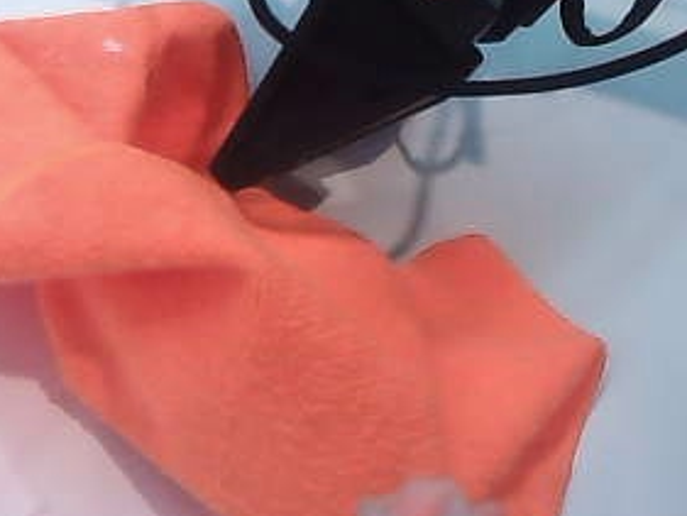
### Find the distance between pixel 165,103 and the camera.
0.313 meters

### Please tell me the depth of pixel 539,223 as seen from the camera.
0.432 meters

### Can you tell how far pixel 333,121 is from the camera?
0.311 meters

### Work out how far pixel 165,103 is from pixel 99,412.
0.088 meters

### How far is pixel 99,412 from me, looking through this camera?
0.286 meters

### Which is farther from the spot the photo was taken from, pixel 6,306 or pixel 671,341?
pixel 671,341

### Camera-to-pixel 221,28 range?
0.323 meters

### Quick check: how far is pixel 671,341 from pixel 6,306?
0.250 meters

